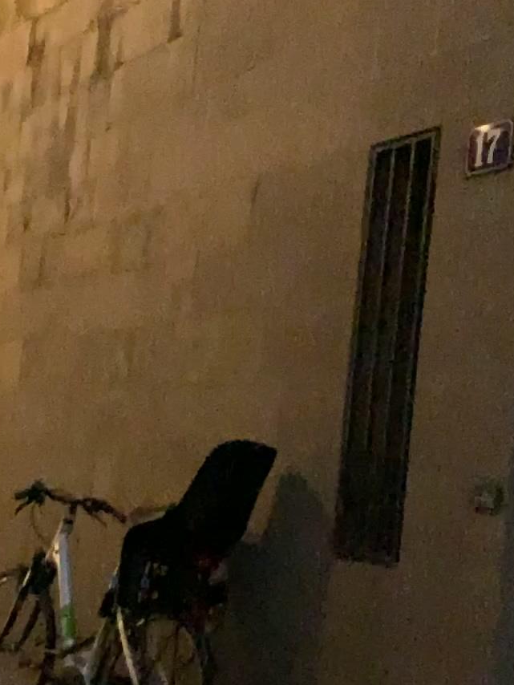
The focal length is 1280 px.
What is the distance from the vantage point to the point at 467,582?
3799mm

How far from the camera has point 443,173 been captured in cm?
417

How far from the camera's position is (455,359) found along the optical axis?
4.00 metres

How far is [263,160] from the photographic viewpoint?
5.05 m

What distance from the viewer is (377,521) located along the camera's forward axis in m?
4.33
